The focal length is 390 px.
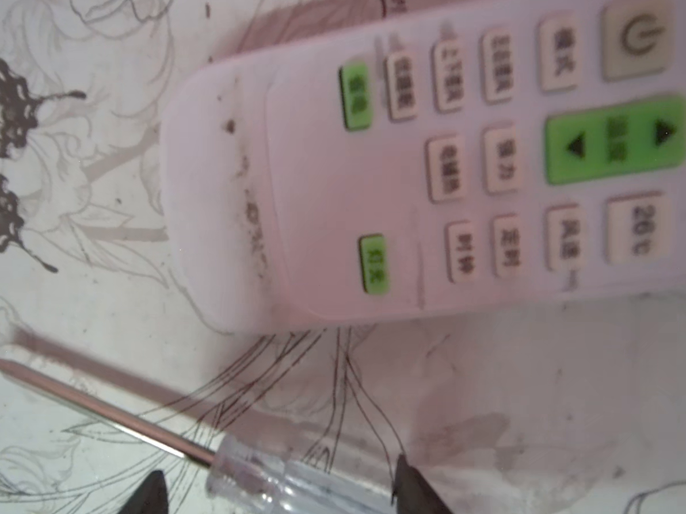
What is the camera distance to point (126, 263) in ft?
0.325

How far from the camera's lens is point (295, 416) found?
10.6 cm

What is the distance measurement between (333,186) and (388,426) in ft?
0.208

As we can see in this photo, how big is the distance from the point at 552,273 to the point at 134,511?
0.094m

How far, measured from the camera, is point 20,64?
0.091 meters

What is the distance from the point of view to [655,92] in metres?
0.078

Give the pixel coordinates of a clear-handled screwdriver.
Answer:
[246, 476]

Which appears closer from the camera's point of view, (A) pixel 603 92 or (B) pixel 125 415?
(A) pixel 603 92

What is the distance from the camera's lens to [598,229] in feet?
0.268

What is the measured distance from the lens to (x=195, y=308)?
3.99 inches

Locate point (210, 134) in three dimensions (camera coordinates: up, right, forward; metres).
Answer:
(0.024, -0.028, 0.078)

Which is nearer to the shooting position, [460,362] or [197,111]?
[197,111]

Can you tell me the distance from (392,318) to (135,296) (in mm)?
70

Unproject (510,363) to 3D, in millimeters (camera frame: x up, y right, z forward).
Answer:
(-25, 40, 104)

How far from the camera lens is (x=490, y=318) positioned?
10.2 cm

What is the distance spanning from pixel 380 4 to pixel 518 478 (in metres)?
0.115

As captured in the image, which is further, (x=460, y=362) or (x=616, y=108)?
(x=460, y=362)

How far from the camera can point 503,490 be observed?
0.357ft
